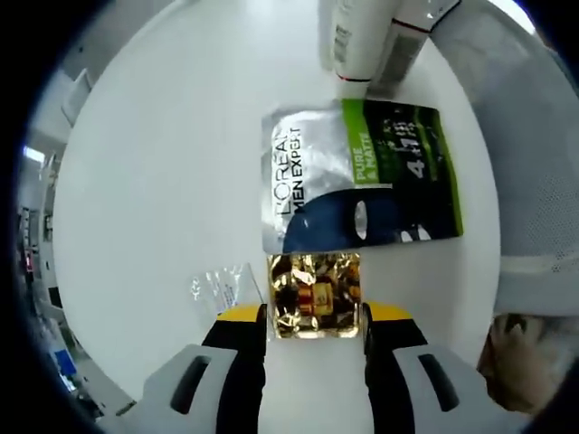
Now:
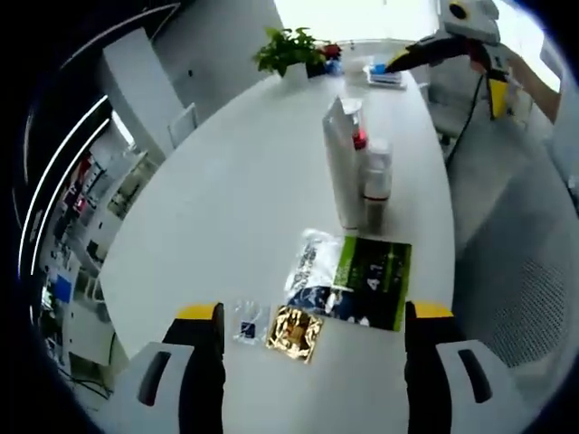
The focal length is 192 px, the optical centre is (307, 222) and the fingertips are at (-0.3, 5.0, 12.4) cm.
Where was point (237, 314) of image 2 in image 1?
[202, 302]
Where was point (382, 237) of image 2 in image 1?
[395, 97]
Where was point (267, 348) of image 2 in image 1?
[281, 339]
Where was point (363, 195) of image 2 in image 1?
[394, 19]
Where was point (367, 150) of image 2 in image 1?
out of view
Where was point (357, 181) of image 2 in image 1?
out of view
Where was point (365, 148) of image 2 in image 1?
out of view
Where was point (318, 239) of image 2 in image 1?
[294, 114]
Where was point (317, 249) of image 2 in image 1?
[298, 130]
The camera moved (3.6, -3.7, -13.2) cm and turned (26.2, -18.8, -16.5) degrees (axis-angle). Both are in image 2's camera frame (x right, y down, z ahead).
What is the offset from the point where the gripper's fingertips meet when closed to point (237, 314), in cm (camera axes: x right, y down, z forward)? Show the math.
In image 1: (202, 302)
Lens distortion: too large to triangulate
Estimated depth ≈ 24.9 cm
Right of the camera ≈ -10.5 cm
Down from the camera ≈ 13.7 cm
Offset = (right, down, depth) − fingertips = (-10.5, 13.7, 24.9) − (-0.3, 5.0, 12.4) = (-10.2, 8.7, 12.5) cm
Between the fingers? no
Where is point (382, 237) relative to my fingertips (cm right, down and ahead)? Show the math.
In image 1: (395, 97)
Lens distortion: too large to triangulate
Estimated depth ≈ 25.8 cm
Right of the camera ≈ 10.6 cm
Down from the camera ≈ 2.1 cm
Offset = (right, down, depth) − fingertips = (10.6, 2.1, 25.8) − (-0.3, 5.0, 12.4) = (10.9, -2.9, 13.4) cm
Between the fingers? no
